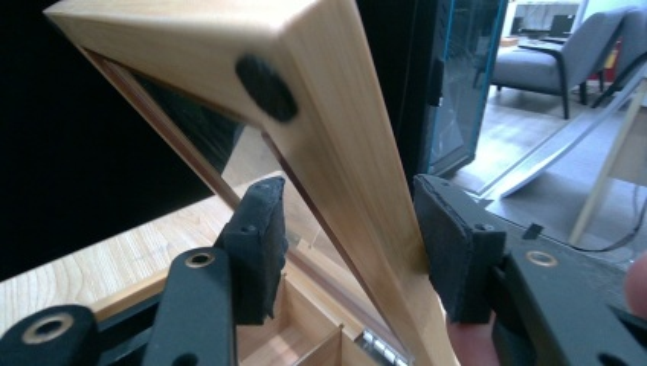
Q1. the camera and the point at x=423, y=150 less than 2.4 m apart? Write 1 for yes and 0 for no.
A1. 1

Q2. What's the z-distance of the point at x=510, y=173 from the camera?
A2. Looks like 1.92 m.

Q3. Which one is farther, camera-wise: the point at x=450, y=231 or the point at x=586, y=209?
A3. The point at x=586, y=209 sits farther back.

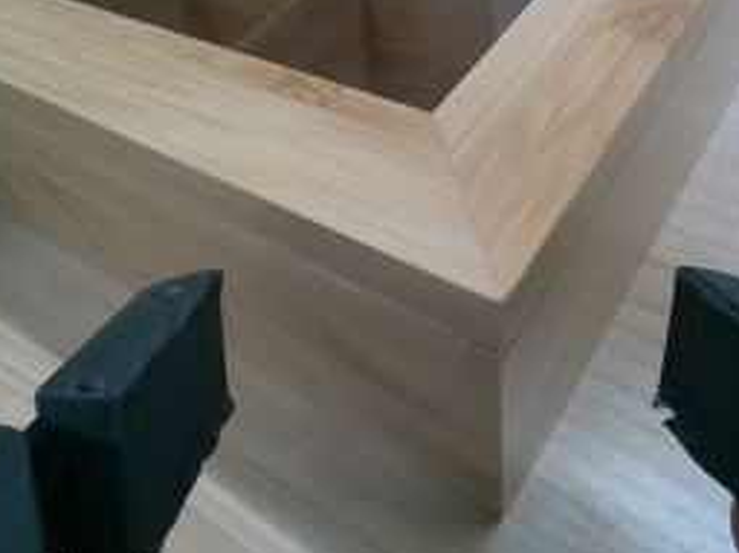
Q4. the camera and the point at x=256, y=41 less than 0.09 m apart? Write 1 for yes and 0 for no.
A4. 0

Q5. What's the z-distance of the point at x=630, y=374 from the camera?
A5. Looks like 0.15 m.

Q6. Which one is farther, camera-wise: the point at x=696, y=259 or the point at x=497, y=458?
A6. The point at x=696, y=259 sits farther back.

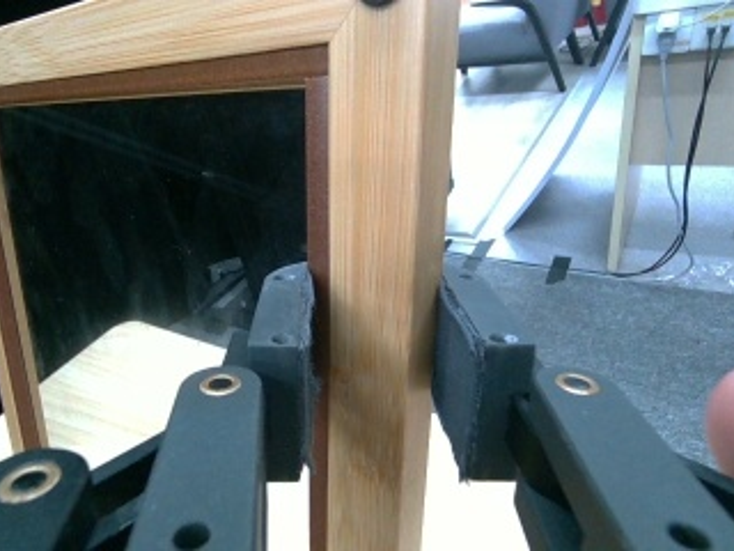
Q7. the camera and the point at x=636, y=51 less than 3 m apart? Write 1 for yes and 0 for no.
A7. 1

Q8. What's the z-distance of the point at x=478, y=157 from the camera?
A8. Looks like 2.33 m.

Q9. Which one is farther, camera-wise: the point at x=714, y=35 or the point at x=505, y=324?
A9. The point at x=714, y=35 sits farther back.

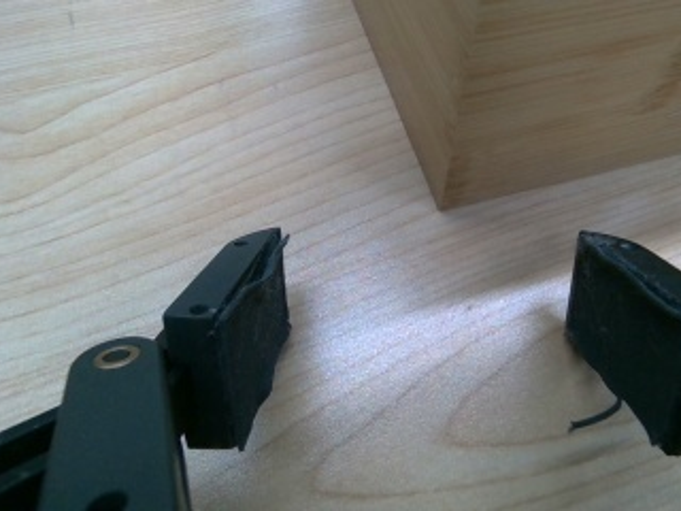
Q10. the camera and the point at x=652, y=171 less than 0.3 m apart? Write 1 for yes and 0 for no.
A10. 1

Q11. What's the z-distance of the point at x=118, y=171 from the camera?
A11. Looks like 0.13 m.

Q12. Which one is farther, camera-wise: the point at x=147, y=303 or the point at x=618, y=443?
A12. The point at x=147, y=303 sits farther back.

